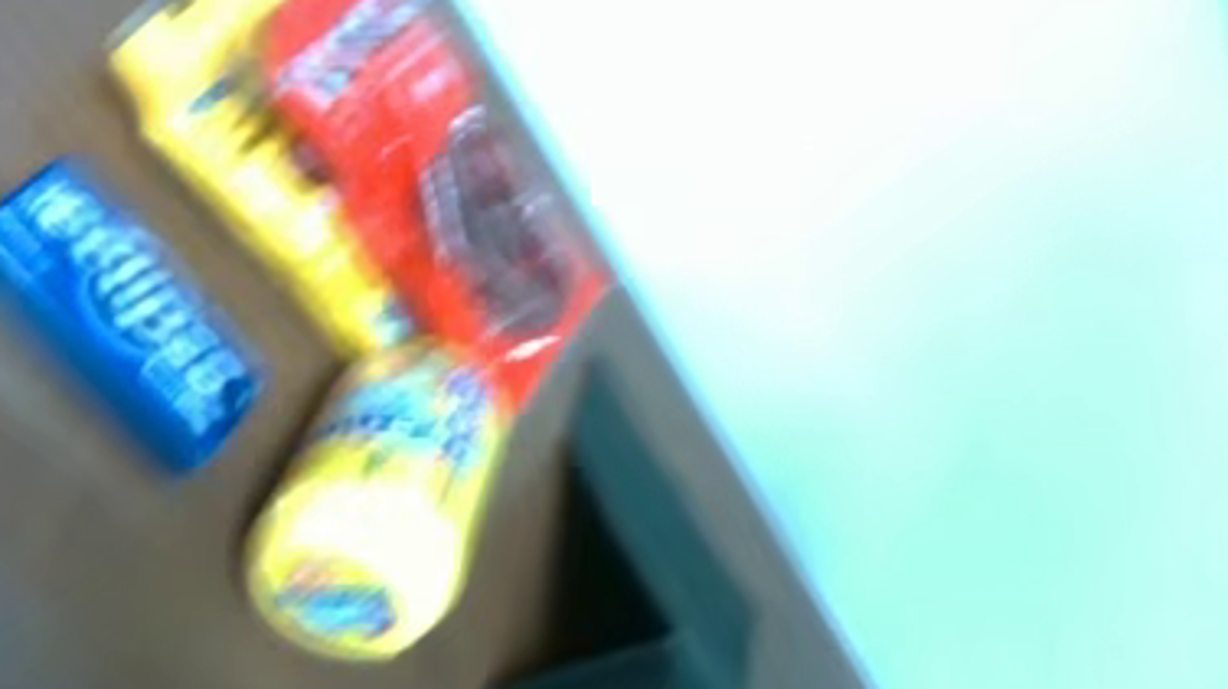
How long is the blue Oreo pack physically?
1. 12.6 cm 2. 7.4 cm 3. 21.6 cm
=> 2. 7.4 cm
At what distance from the camera does the blue Oreo pack appear?
1. 8.6 cm 2. 25.2 cm 3. 14.7 cm 4. 43.2 cm
=> 2. 25.2 cm
